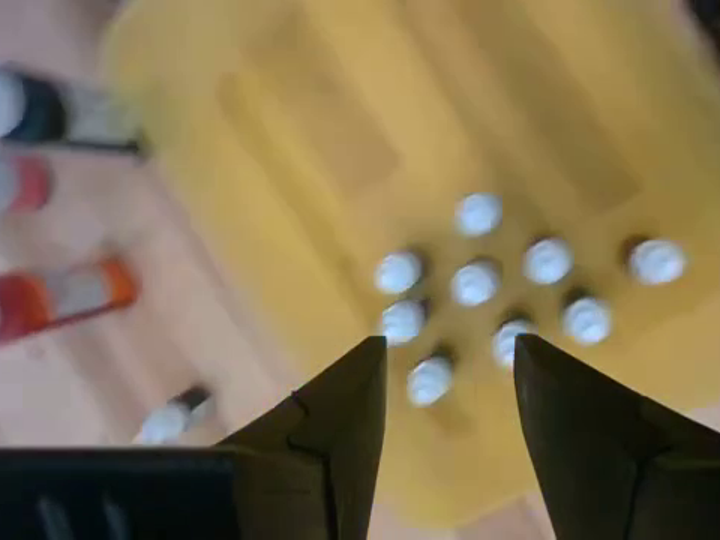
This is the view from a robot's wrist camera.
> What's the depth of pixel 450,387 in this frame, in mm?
around 256 millimetres
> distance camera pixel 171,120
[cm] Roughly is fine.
around 29 centimetres
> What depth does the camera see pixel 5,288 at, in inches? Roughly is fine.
around 9 inches
